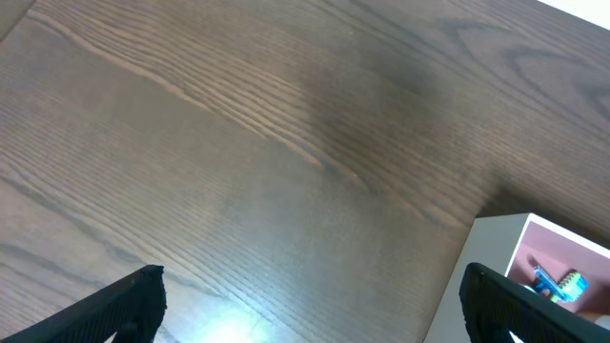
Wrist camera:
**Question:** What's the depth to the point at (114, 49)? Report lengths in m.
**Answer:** ~0.402 m

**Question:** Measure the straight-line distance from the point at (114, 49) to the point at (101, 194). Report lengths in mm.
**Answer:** ~192 mm

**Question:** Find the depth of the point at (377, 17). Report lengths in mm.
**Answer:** ~416 mm

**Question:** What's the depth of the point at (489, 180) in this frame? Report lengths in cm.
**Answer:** ~37.1 cm

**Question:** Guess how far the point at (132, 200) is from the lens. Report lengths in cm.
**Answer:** ~36.2 cm

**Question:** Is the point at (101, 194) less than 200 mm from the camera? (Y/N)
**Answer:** N

